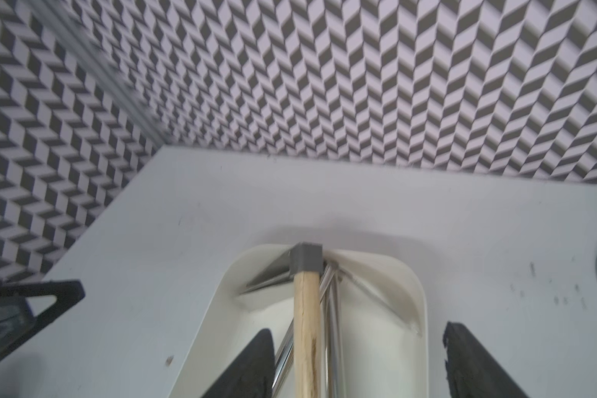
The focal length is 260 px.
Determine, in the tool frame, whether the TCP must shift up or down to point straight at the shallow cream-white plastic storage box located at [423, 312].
Down
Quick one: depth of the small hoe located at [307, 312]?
Around 10.8 inches
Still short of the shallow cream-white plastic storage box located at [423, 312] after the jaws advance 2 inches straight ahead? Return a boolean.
True
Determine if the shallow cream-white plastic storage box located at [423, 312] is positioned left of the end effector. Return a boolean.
False
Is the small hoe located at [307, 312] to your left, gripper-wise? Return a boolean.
True
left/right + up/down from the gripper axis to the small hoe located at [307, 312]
Left: 1.2 inches, then down: 5.6 inches
